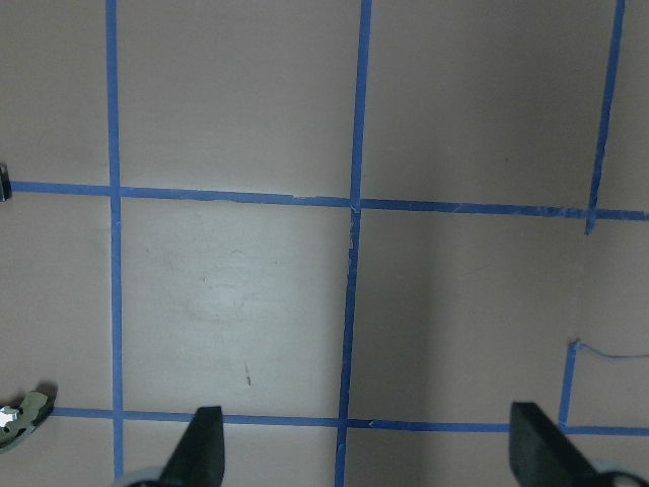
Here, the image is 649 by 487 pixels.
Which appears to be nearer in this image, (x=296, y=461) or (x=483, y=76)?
(x=483, y=76)

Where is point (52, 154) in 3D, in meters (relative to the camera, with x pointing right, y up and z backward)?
(-0.271, 0.089, -0.462)

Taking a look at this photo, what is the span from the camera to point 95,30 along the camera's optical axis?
0.45m

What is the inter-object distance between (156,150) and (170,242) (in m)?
0.09

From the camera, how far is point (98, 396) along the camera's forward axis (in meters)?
0.50

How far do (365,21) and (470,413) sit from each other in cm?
41.9

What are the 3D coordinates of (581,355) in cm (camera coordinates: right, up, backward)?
(27.4, -11.9, -50.6)

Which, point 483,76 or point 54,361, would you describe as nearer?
point 483,76

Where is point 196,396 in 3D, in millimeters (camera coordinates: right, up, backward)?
(-140, -161, -504)

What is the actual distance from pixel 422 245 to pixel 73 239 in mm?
355

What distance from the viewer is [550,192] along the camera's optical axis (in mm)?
478

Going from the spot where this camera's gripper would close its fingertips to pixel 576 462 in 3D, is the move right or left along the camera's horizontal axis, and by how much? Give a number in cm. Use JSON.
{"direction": "right", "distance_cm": 4.7}

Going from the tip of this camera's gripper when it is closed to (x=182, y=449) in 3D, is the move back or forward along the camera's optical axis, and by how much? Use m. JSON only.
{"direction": "back", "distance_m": 0.042}

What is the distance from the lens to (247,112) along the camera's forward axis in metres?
0.46

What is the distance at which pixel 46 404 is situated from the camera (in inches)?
19.16

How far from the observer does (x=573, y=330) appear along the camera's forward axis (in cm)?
50.1

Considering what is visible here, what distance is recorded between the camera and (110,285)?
483mm

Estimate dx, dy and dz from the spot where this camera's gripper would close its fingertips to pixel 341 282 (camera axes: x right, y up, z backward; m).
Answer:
(0.002, 0.019, -0.328)

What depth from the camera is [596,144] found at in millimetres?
472

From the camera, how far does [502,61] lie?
1.501 ft

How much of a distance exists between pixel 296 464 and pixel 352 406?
0.298 ft

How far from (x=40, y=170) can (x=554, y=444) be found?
502 millimetres

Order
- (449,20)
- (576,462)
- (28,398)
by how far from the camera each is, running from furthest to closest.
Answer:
(28,398) → (449,20) → (576,462)

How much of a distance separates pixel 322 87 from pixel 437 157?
13.3cm

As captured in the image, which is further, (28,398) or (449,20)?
(28,398)

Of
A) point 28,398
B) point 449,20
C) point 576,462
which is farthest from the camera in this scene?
point 28,398

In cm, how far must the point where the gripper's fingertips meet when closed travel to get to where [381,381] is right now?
36.0
